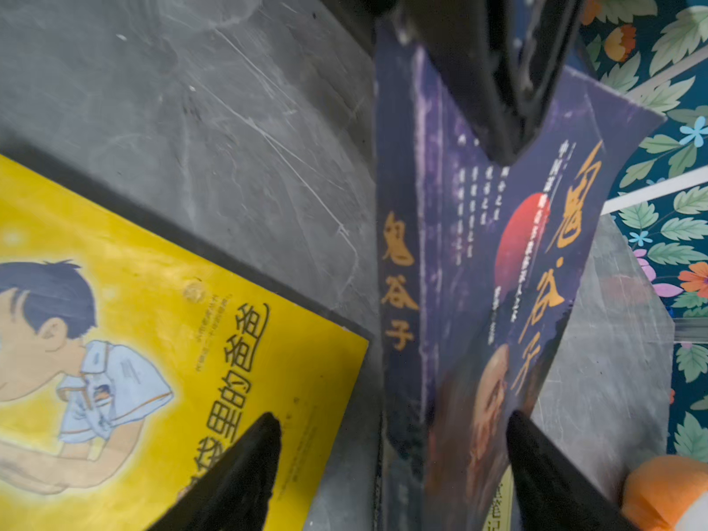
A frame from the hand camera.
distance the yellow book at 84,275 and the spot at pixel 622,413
About 56.1 cm
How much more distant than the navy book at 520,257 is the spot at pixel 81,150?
About 6.9 cm
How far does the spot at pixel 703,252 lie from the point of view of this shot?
About 43.1 cm
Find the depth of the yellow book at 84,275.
About 14.9 cm
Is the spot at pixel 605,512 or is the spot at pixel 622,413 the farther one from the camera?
The spot at pixel 622,413
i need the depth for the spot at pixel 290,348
About 18.2 cm
